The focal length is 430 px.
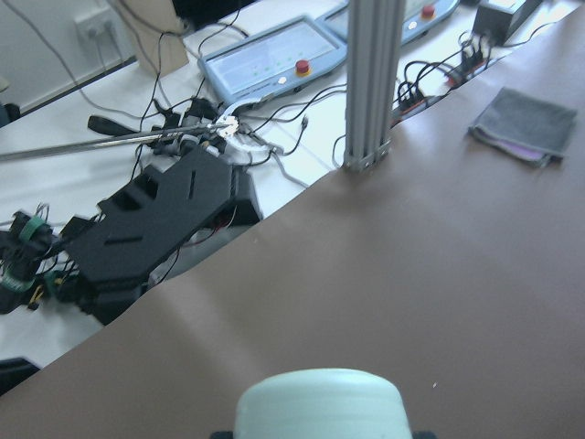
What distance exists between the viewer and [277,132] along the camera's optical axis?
33.48 inches

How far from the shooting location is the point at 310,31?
3.259ft

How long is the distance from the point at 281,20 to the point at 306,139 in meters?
0.433

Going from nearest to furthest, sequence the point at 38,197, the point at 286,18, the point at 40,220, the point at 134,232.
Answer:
the point at 134,232, the point at 40,220, the point at 38,197, the point at 286,18

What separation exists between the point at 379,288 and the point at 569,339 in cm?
20.4

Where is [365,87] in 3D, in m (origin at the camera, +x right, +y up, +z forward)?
(0.088, 0.164, 0.517)

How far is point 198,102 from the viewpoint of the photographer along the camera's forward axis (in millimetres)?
831

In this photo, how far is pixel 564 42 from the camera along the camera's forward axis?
2.497ft

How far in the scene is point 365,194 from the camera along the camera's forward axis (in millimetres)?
599

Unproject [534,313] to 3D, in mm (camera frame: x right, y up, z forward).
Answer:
(269, -102, 473)

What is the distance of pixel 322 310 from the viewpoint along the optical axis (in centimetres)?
50.0

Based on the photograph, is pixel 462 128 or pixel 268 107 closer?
pixel 462 128

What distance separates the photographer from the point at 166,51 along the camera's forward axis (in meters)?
0.971

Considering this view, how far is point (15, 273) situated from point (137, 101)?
0.507 meters

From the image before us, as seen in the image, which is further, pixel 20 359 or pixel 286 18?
pixel 286 18

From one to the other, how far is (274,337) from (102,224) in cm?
28.9

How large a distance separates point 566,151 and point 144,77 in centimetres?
87.9

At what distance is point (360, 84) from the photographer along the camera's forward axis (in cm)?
51.3

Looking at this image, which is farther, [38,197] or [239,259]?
[38,197]

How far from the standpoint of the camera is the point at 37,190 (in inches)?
32.26

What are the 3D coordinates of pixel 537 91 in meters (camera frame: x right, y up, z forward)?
(0.399, 0.214, 0.693)

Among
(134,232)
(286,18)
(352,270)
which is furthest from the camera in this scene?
(286,18)

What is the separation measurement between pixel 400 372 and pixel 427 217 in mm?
213
